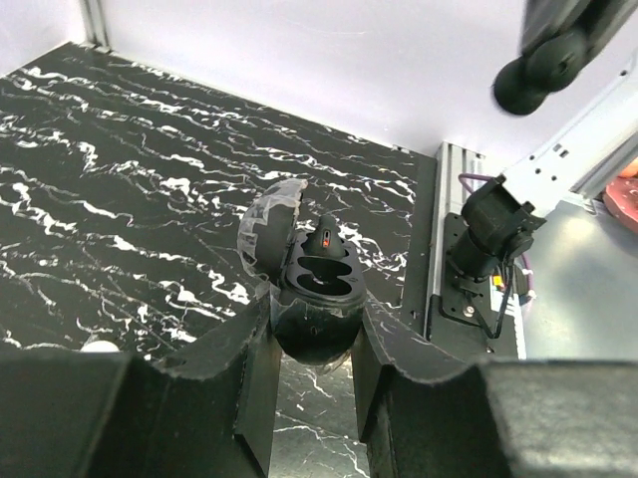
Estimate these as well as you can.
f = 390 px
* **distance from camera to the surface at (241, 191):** 57.7 centimeters.
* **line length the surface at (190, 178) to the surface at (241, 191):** 7.6 centimeters.
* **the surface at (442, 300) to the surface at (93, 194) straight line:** 48.7 centimeters.
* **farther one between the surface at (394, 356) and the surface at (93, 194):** The surface at (93, 194).
